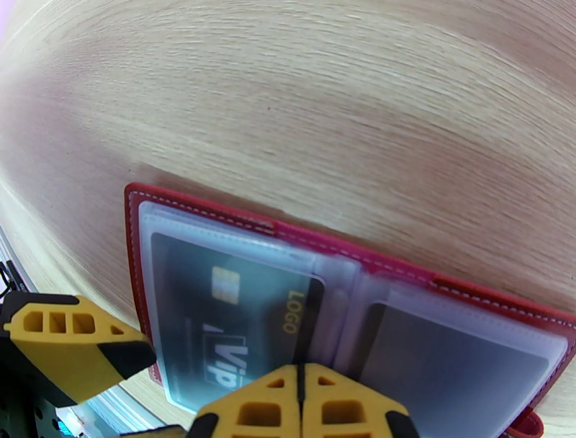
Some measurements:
The lateral shift required before the jaws line up with the silvery grey credit card near (230, 317) is 23 mm left.
In the end effector frame, the vertical misalignment between the approach axis and the silvery grey credit card near (230, 317) is 19 mm up.
